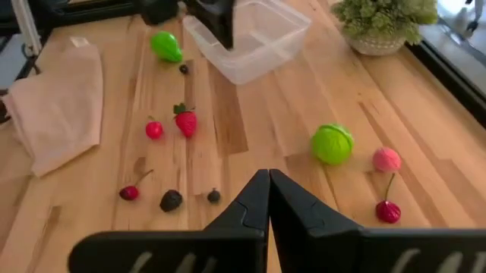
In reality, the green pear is 5 cm wide.
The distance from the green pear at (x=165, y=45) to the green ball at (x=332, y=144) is 34 cm.
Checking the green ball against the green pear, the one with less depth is the green ball.
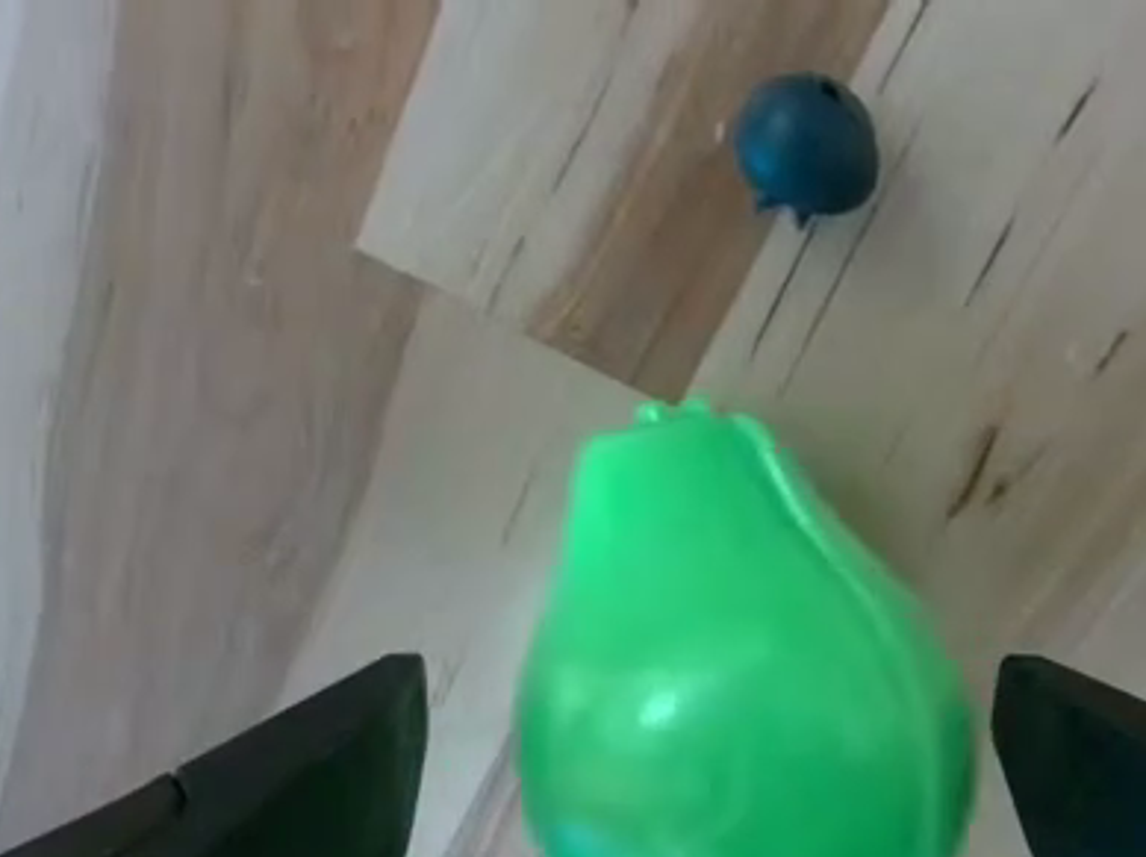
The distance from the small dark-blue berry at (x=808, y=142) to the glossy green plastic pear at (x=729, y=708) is 6 cm.
